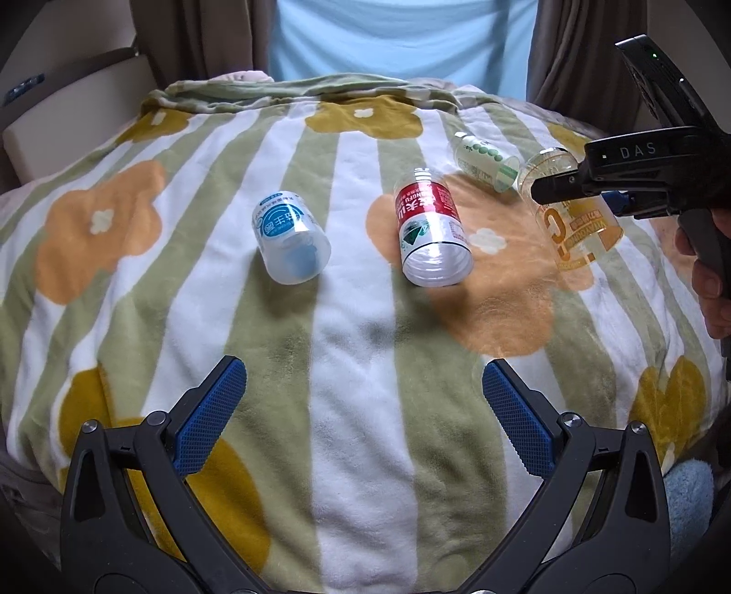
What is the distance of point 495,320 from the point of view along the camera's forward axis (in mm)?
233

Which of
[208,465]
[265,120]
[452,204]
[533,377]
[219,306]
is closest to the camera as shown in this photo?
[208,465]

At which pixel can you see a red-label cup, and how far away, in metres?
(431, 229), 0.229 metres

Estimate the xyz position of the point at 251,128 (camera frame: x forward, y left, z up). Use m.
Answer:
(0.478, 0.230, 0.306)

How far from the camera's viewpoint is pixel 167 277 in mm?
245

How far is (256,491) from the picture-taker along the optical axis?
0.444ft

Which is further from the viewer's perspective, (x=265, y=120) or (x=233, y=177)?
(x=265, y=120)

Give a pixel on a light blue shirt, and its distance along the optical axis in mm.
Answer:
[402,41], 798 mm

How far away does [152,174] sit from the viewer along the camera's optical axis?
343mm

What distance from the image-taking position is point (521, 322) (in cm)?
23.1

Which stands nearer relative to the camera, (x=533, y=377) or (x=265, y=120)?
(x=533, y=377)

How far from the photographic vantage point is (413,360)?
20.8cm

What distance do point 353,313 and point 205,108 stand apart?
688 millimetres

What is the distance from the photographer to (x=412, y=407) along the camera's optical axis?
181mm

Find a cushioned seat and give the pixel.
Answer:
(68,114)

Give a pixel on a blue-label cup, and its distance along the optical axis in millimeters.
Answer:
(289, 240), 224 millimeters

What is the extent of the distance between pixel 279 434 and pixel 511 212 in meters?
0.361

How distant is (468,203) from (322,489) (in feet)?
1.173

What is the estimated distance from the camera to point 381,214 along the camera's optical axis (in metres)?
0.326

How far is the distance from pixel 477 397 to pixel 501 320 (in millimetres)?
80

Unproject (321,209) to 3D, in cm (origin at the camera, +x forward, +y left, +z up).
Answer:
(33.0, 5.3, 8.5)

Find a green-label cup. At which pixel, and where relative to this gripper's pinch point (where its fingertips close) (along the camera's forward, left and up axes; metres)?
(487,160), offset (0.216, -0.172, 0.203)
